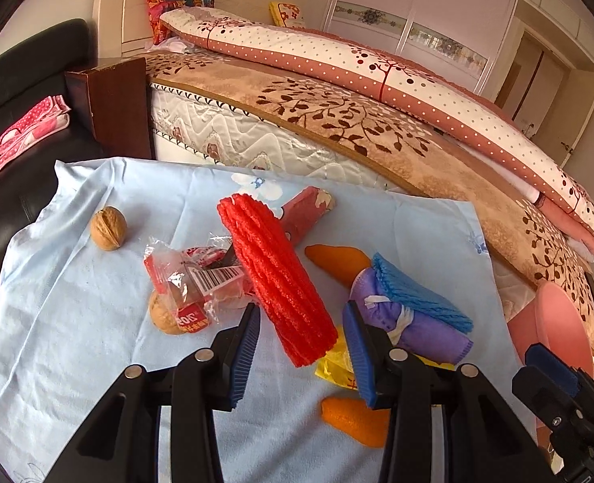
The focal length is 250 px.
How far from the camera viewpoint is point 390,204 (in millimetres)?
255

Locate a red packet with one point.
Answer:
(209, 281)

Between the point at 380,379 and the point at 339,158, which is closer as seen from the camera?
the point at 380,379

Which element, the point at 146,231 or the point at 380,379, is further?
the point at 146,231

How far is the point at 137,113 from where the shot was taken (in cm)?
53.0

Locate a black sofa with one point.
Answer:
(27, 99)

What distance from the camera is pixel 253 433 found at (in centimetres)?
10.9

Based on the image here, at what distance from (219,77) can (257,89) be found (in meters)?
0.135

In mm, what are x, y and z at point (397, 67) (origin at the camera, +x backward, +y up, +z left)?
(-461, 428, -243)

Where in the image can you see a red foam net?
[276, 276]

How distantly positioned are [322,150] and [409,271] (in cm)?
29.0

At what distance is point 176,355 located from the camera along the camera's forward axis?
0.421 ft

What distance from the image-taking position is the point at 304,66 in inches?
21.44

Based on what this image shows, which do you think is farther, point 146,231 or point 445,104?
point 445,104

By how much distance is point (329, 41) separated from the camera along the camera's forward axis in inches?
20.02

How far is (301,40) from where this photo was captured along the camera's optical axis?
0.522m

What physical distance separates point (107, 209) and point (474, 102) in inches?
28.45

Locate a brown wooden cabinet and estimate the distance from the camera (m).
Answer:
(115, 99), 0.442 m

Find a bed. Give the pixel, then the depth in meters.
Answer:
(341, 99), 0.465 meters

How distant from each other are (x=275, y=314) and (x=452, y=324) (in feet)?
0.410

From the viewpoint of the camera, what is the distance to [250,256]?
11.6cm

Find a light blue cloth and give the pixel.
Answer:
(79, 342)

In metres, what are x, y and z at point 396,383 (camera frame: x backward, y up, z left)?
(-0.064, -0.045, -0.031)
